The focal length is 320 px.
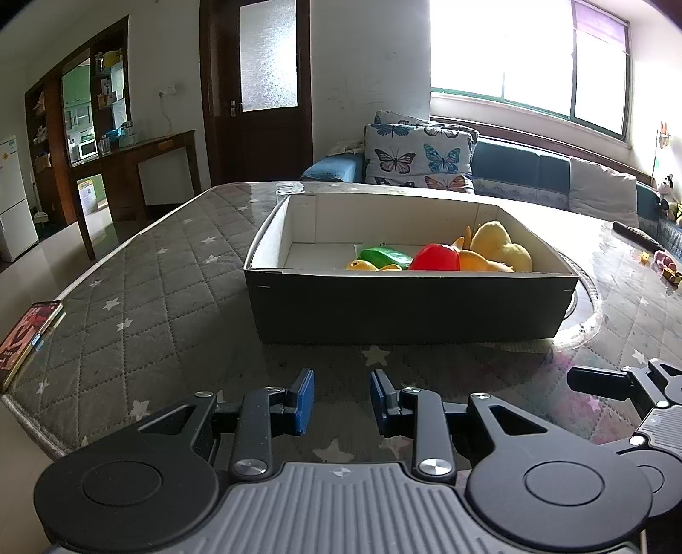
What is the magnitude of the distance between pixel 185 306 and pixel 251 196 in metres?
0.391

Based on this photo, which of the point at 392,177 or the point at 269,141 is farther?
the point at 269,141

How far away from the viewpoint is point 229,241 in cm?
43.5

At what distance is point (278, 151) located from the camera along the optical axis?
87.14 inches

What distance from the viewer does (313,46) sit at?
5.180ft

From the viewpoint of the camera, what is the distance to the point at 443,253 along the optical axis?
278 mm

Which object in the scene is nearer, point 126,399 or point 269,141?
point 126,399

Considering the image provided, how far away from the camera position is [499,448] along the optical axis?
63mm

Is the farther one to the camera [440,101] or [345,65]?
[440,101]

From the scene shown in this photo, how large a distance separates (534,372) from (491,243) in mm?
143

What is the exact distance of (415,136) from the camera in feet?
5.022

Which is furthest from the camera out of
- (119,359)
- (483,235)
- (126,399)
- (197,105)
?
(197,105)

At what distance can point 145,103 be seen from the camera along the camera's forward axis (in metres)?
1.880

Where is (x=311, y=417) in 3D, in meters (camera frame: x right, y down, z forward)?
(-0.021, 0.079, 0.201)

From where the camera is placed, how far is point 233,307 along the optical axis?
30.2cm

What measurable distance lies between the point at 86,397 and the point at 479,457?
28.5 centimetres

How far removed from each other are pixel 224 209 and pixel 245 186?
0.542ft

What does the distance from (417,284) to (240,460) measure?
6.96 inches

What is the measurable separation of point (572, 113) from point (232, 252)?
3.098 metres

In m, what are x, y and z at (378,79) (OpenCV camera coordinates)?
(0.224, -1.405, 1.667)

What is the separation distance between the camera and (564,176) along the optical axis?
5.188ft

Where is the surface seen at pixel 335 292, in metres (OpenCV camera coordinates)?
(-0.006, -0.005, 0.222)

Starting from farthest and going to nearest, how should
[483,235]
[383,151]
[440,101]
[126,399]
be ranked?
1. [440,101]
2. [383,151]
3. [483,235]
4. [126,399]
